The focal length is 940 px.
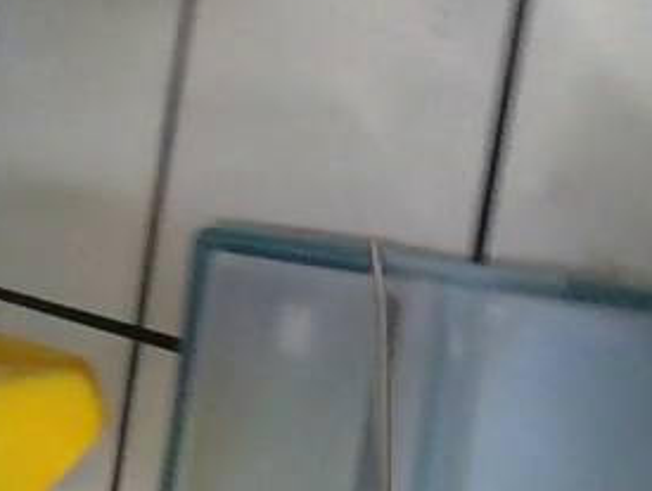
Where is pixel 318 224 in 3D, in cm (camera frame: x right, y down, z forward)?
(-0.1, -0.5, 21.7)

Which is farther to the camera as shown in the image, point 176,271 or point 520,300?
point 176,271

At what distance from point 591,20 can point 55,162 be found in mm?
168

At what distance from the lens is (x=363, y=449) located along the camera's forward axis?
192mm

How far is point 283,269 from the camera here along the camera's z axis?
8.41 inches

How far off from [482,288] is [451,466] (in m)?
0.04

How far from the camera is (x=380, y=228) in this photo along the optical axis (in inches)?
8.11

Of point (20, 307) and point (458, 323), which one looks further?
point (20, 307)

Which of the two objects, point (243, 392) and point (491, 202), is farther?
point (243, 392)

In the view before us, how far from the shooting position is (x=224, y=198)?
238 mm

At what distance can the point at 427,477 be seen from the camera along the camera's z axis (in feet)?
0.60

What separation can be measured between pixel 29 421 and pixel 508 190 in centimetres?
10.6

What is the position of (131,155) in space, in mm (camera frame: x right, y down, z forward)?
(-53, -24, 262)

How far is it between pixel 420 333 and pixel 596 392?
39 millimetres

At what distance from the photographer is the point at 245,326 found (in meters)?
0.22

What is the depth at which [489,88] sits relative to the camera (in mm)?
193

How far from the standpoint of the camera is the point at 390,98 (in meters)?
0.21
